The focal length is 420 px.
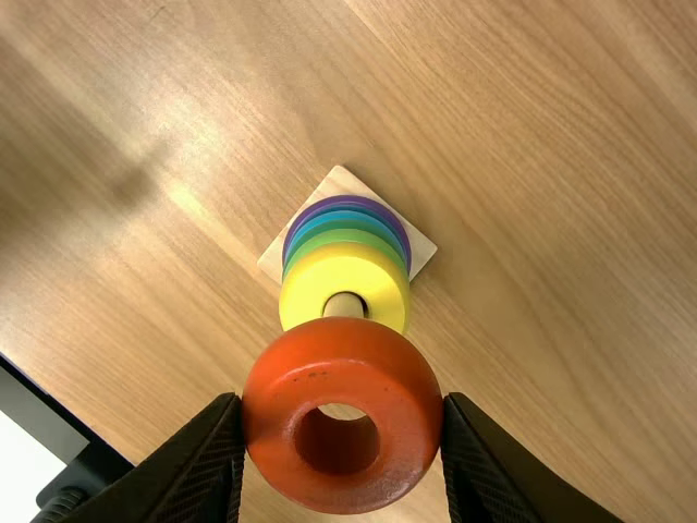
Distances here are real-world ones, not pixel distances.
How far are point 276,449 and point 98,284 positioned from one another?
0.844 feet

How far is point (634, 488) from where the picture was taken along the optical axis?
326 mm

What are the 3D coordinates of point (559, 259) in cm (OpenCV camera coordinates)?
(15.0, -0.2, 28.9)

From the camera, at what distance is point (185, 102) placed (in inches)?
10.62

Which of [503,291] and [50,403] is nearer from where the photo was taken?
[503,291]

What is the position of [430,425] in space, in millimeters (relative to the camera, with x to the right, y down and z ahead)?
(18, 33, 86)

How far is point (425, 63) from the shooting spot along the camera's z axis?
0.867ft

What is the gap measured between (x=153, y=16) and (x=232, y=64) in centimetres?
5.6

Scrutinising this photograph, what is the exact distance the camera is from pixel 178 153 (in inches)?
10.87

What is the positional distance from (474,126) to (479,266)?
9.3 cm

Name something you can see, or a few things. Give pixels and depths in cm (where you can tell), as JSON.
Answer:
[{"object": "peg", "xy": [345, 306], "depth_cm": 14.3}, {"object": "orange ring", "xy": [339, 360]}, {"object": "purple ring", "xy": [345, 199]}, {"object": "yellow ring", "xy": [306, 286]}]

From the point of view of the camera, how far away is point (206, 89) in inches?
10.56

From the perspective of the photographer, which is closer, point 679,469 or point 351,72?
point 351,72

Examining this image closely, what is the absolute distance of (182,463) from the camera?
64mm

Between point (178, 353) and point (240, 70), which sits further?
point (178, 353)

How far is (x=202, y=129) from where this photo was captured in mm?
273

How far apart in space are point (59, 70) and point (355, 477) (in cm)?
30.4

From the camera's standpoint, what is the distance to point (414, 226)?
10.51 inches
